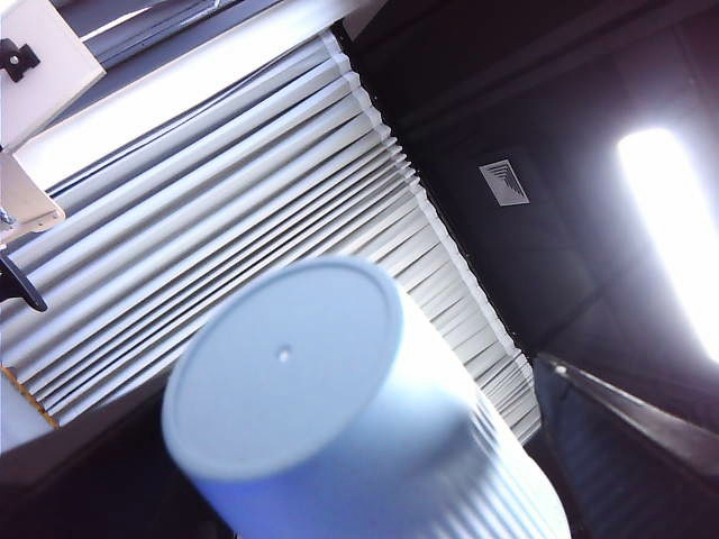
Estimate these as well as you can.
### Give the depth of the pale blue cup at [338, 417] relative to the camera. (Unit: centimeters) Number only.
9

### I need to know which is nearer the camera, the surface at [479, 335] or the surface at [121, 248].
surface at [121, 248]

### What depth would a depth sensor at the camera report for the surface at [291, 180] in centimeters? Number only.
244

### distance from camera to the surface at [592, 70] in centimeters? Number only.
220

### distance the pale blue cup at [338, 417] and the surface at [291, 180]
(Unit: centimeters) Number only.
242

### How far into the scene is the surface at [164, 97], counting from the camera in centimeters? Number only.
206

